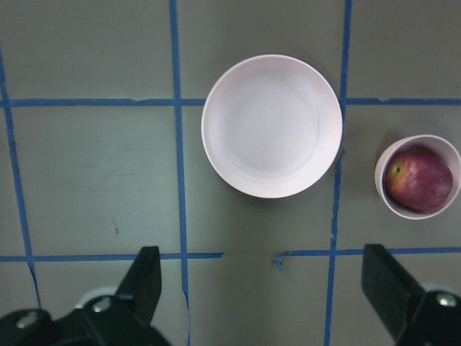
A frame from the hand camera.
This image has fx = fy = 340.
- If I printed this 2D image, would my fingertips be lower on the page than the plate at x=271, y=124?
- yes
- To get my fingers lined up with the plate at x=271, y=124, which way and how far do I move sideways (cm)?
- 3.3 centimeters to the right
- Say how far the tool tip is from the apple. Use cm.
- approximately 38.1 centimeters
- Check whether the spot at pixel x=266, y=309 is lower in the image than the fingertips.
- yes
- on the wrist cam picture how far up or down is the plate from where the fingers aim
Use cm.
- 3.7 centimeters up
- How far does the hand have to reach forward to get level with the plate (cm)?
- approximately 35.1 centimeters
